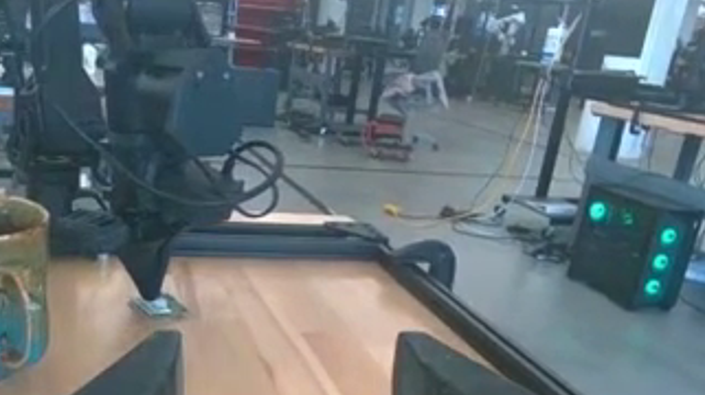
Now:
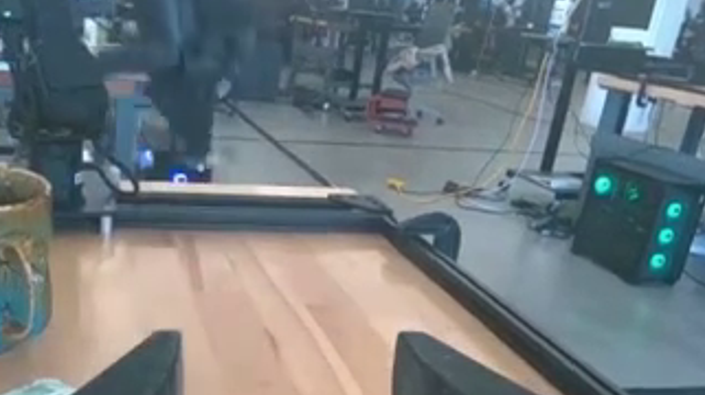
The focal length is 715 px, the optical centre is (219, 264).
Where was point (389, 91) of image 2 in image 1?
[385, 116]
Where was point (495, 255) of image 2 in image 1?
[490, 281]
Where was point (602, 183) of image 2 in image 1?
[597, 209]
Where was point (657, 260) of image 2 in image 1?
[652, 285]
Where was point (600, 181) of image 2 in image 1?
[595, 206]
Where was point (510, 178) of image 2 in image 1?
[505, 203]
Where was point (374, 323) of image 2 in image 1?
[369, 350]
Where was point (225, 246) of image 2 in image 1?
[221, 273]
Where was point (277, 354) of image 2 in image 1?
[273, 382]
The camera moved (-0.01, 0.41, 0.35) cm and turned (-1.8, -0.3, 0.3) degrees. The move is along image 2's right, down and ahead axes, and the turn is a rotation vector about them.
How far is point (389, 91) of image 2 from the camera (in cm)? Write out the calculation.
In image 1: (385, 116)
Lens distortion: small
Corrected for the turn = (385, 116) rotated by (1.8, 0.3, -0.3) degrees = (389, 91)
Parallax in x = 389 - 389 = 0 px, too small to triangulate
Estimated depth: about 504.1 cm
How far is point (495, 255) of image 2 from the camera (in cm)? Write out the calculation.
In image 1: (490, 281)
Lens distortion: small
Corrected for the turn = (490, 281) rotated by (1.8, 0.3, -0.3) degrees = (494, 257)
Parallax in y = 257 - 255 = 2 px, too small to triangulate
Estimated depth: about 348.9 cm
